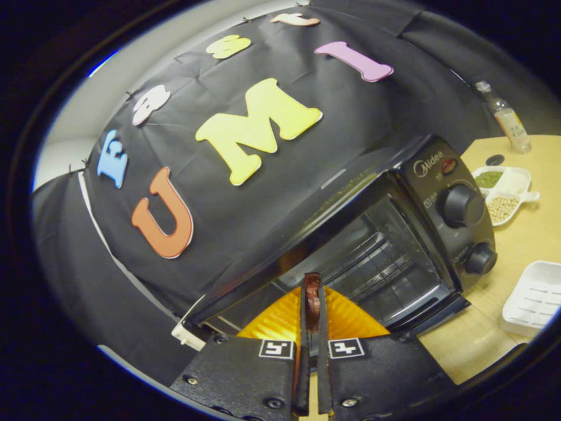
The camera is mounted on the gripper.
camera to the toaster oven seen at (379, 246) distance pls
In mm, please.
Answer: 289 mm.
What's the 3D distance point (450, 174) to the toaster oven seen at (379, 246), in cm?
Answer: 23.5 cm.
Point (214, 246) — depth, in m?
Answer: 0.562 m.
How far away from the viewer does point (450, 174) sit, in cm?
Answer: 8.6 cm.
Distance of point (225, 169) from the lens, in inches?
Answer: 21.2 in.
